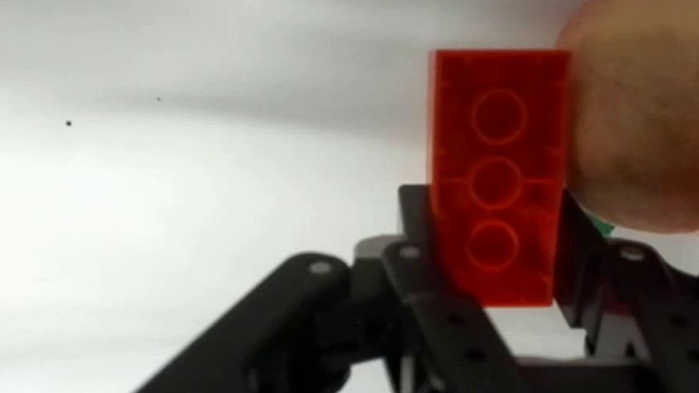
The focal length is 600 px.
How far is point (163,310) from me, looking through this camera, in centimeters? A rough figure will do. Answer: 22 centimetres
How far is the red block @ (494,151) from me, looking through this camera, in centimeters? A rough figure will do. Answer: 14 centimetres
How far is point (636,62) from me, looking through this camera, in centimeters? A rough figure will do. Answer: 14 centimetres
